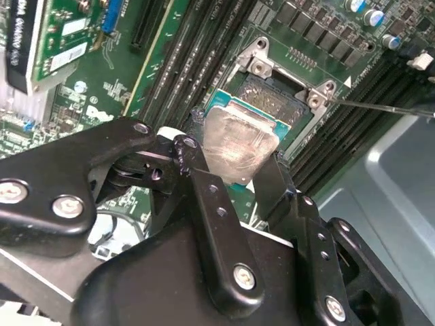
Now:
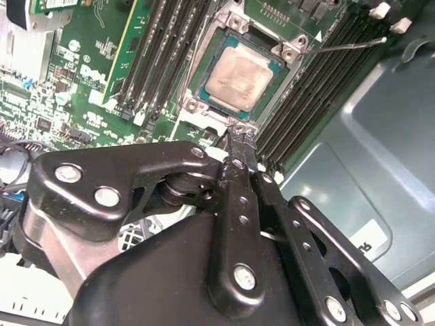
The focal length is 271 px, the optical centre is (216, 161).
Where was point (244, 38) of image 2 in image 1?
[266, 83]
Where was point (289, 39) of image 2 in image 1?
[316, 84]
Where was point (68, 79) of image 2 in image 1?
[74, 120]
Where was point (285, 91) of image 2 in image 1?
[307, 135]
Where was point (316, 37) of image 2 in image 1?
[345, 83]
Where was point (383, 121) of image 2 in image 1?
[417, 180]
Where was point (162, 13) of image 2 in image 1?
[177, 57]
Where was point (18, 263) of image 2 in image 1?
[18, 311]
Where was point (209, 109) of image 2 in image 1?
hidden
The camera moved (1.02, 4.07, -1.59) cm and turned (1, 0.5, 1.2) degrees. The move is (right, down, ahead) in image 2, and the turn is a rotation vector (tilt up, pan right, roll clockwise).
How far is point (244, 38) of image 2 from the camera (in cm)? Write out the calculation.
Match in image 1: (266, 83)
Lens distortion: small
Without the rotation = (266, 83) rotated by (-1, -0.5, -1.2) degrees = (262, 87)
Parallax in y = 87 − 38 = 49 px
Pixels from centre = 87 − 161 = -74 px
Depth = (focal length × move down − pixels from centre × move ahead) ÷ parallax = (271 × 4.07 − (-74) × (-1.59)) ÷ 49 = (1102.97 − 117.66) ÷ 49 = 985.31 ÷ 49 = 20.1 cm
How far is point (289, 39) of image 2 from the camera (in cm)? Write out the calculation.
Match in image 1: (316, 84)
Lens distortion: small
Without the rotation = (316, 84) rotated by (-1, -0.5, -1.2) degrees = (311, 87)
Parallax in y = 87 − 39 = 48 px
Pixels from centre = 87 − 161 = -74 px
Depth = (focal length × move down − pixels from centre × move ahead) ÷ parallax = (271 × 4.07 − (-74) × (-1.59)) ÷ 48 = (1102.97 − 117.66) ÷ 48 = 985.31 ÷ 48 = 20.5 cm
